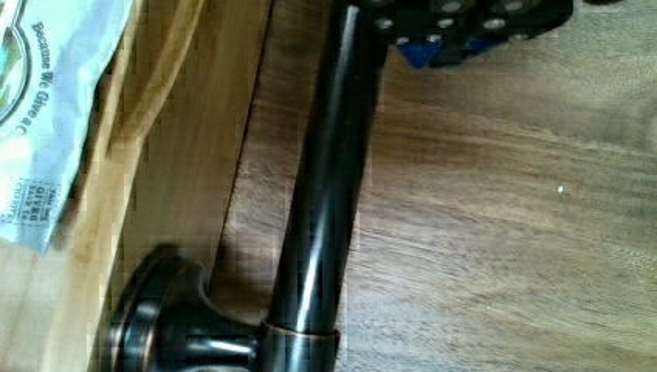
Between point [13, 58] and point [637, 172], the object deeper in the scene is point [637, 172].
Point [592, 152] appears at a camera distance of 22 cm.
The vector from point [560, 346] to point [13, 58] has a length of 25 cm.
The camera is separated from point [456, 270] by 21 cm.
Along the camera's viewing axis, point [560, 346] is 21 cm out.
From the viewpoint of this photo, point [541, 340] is 21 cm away.
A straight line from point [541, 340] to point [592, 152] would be 9 cm long.
